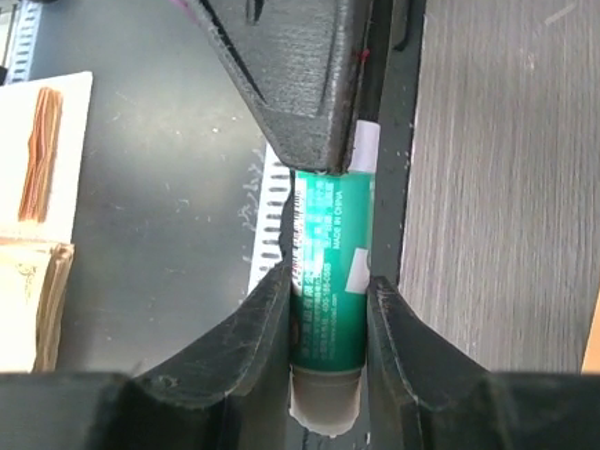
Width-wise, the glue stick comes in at 0.7 inches.
